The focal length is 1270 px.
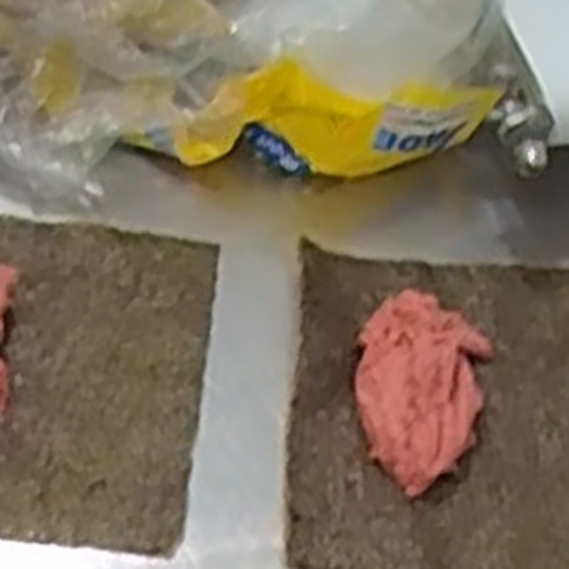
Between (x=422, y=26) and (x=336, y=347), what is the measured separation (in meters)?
0.187

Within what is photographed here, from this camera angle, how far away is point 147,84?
688 mm

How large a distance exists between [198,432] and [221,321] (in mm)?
74

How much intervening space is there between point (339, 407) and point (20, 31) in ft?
0.867

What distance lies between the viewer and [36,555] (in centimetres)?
55.4

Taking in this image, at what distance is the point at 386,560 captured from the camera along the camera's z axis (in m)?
0.568

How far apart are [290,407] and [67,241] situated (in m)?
0.156

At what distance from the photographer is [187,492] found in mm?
583

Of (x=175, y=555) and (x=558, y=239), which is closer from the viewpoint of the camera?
(x=175, y=555)

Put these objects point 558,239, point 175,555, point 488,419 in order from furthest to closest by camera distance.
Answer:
point 558,239
point 488,419
point 175,555

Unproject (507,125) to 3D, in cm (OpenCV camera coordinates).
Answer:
(11.5, -8.1, 68.1)

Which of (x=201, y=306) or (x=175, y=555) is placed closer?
(x=175, y=555)

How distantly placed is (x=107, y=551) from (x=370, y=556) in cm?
11.8

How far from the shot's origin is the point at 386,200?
2.477ft

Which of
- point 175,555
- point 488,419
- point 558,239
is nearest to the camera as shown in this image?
point 175,555

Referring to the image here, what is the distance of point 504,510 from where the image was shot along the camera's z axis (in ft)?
1.951

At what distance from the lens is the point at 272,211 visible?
727 millimetres

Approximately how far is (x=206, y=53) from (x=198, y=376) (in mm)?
169

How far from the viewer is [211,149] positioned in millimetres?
725

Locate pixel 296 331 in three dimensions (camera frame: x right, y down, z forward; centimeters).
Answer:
(0.6, 2.4, 65.0)

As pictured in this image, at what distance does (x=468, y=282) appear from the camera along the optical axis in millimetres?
692

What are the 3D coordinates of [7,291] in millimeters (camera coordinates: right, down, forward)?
(-141, 4, 643)
